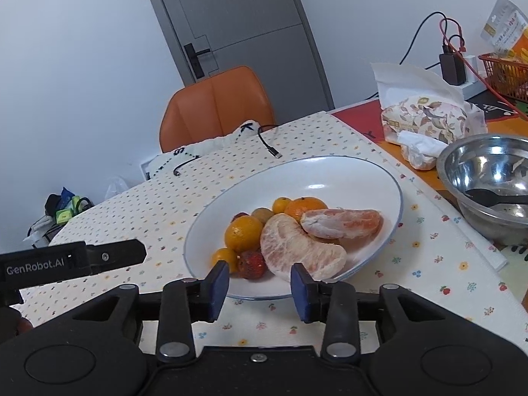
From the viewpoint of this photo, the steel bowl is 21 cm away.
